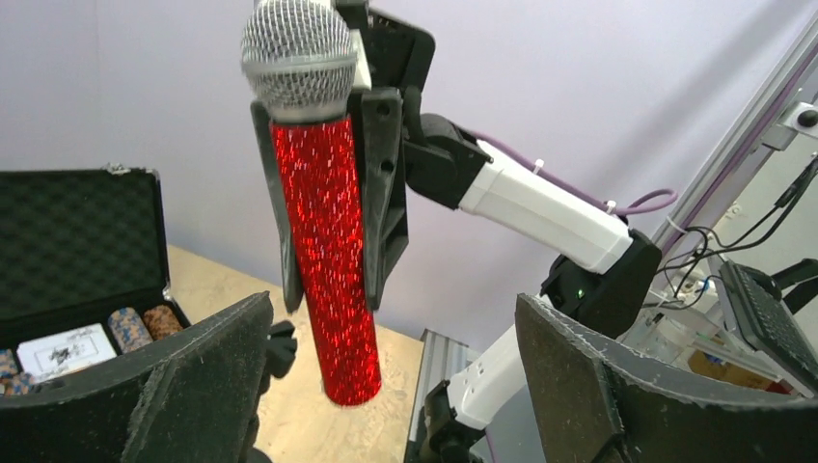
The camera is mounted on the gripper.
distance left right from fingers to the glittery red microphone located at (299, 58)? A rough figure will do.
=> 4 cm left
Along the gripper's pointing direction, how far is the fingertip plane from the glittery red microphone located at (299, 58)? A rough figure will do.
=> 9 cm
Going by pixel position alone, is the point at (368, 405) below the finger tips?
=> yes
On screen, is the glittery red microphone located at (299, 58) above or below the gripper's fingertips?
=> above
